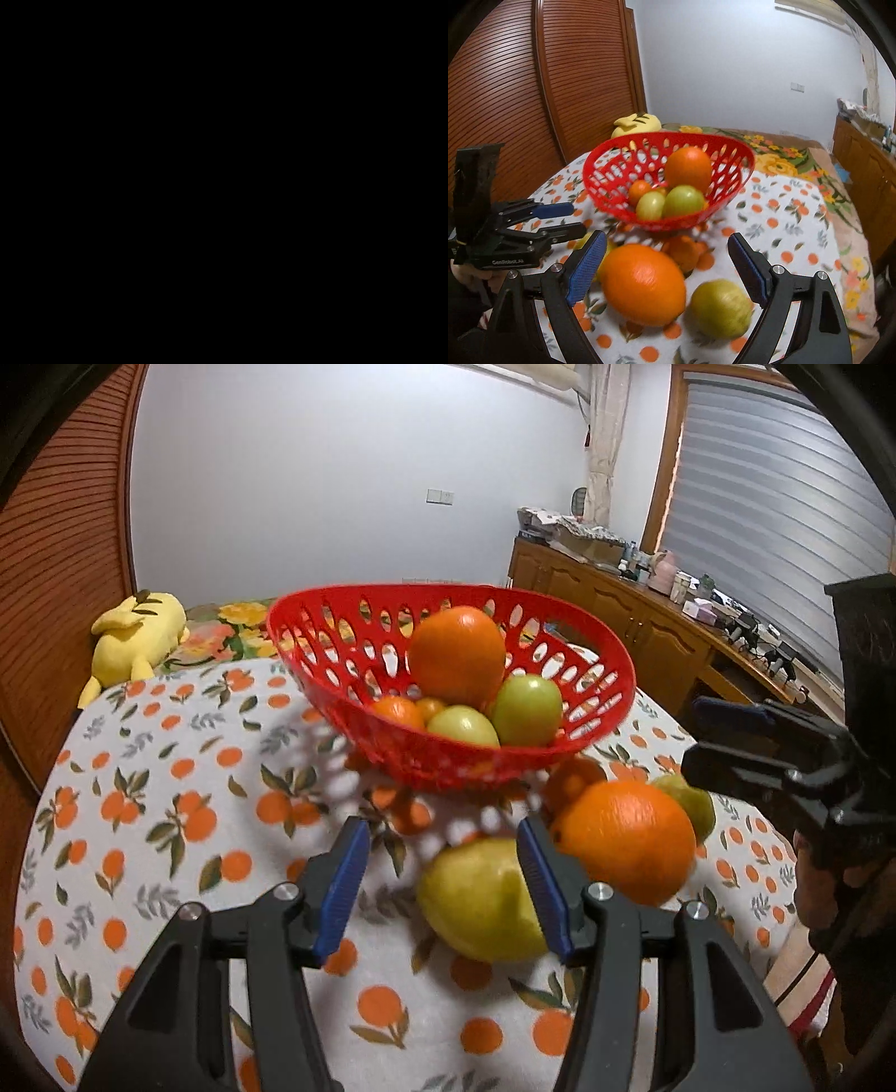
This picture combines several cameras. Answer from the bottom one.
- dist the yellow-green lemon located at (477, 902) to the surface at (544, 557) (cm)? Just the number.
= 217.8
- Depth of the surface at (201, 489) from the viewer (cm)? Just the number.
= 114.9
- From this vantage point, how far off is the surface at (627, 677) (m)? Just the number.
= 0.206
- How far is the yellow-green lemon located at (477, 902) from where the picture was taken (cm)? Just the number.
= 12.5
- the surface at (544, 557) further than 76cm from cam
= yes
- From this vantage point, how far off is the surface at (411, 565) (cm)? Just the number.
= 201.8
